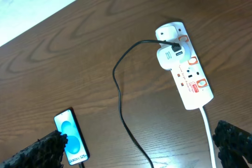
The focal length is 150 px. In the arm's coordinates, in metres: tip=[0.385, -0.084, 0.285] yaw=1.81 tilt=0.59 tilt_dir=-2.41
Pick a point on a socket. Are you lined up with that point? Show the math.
Socket: pixel (188, 75)
Spot straight below the gripper: (169, 107)
Gap right in the picture ≈ 0.044 m
Gap up in the picture ≈ 0.076 m
Picture right, in the arm's axes = (cos(yaw), sin(yaw)) = (cos(1.81), sin(1.81)) = (-0.237, 0.972)
Picture up, in the arm's axes = (-sin(yaw), cos(yaw)) = (-0.972, -0.237)
Move = gap right × picture right + gap up × picture up = 0.044 × (-0.237, 0.972) + 0.076 × (-0.972, -0.237) = (-0.084, 0.025) m
New position = tip + move = (0.385, -0.084) + (-0.084, 0.025) = (0.301, -0.059) m
Distance to move = √((-0.084)² + 0.025²) = 0.088 m
Lined up (within 0.02 m)? 0.088 ≥ 0.02, so no
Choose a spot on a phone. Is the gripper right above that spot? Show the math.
Phone: pixel (71, 136)
Spot straight below the gripper: (169, 107)
Gap right in the picture ≈ -0.290 m
Gap up in the picture ≈ -0.096 m
Picture right, in the arm's axes = (cos(yaw), sin(yaw)) = (cos(1.81), sin(1.81)) = (-0.237, 0.972)
Picture up, in the arm's axes = (-sin(yaw), cos(yaw)) = (-0.972, -0.237)
Move = gap right × picture right + gap up × picture up = -0.290 × (-0.237, 0.972) + (-0.096) × (-0.972, -0.237) = (0.162, -0.259) m
New position = tip + move = (0.385, -0.084) + (0.162, -0.259) = (0.547, -0.343) m
Distance to move = √(0.162² + (-0.259)²) = 0.305 m
Lined up (within 0.02 m)? 0.305 ≥ 0.02, so no
